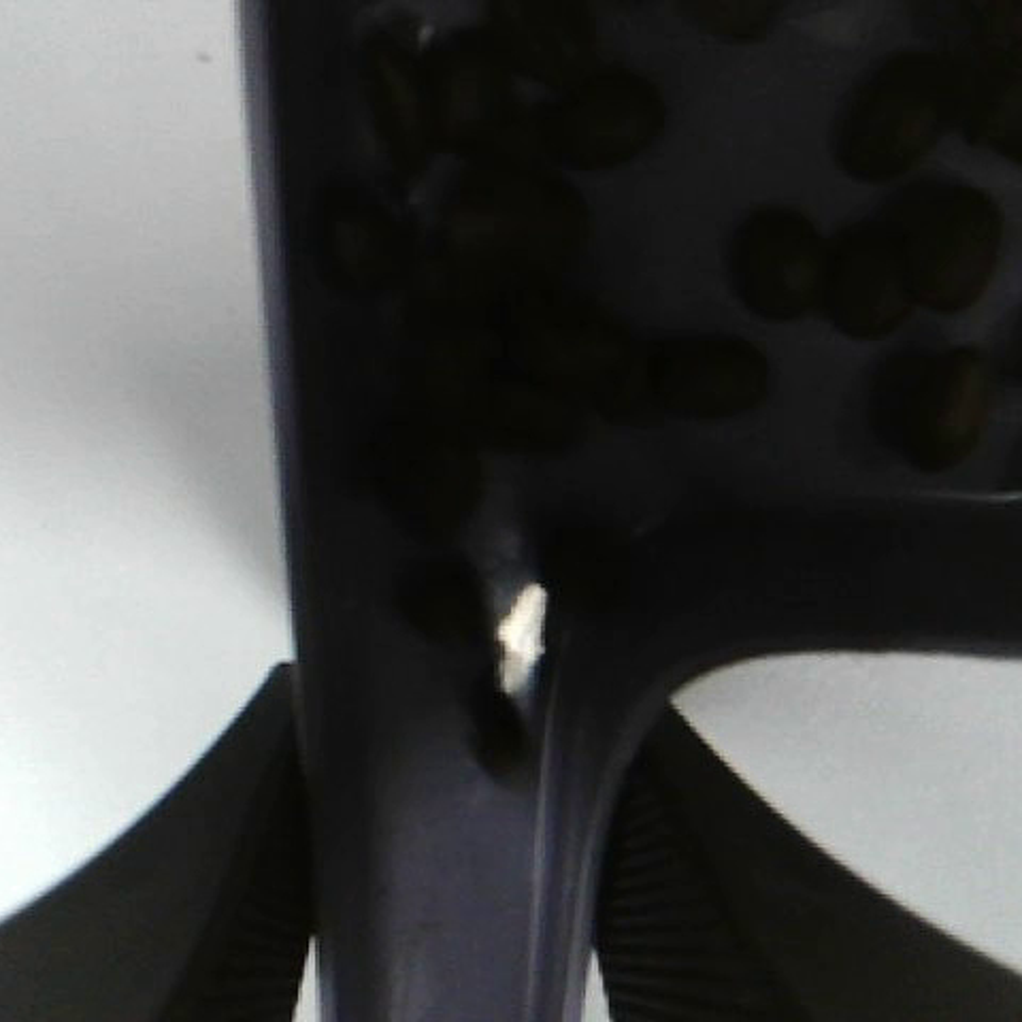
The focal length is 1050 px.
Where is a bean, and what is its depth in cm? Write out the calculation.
Location: (780, 245)
Endpoints: (778, 209), (778, 318)
Span in pixels = 318 - 209 = 109 px
Real span ≈ 1.2 cm
Depth = focal length · real span / span in pixels = 1050 · 1.2 / 109 = 11.6 cm
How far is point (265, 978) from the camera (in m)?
0.088
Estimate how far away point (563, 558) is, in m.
0.134
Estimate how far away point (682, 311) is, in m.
0.125
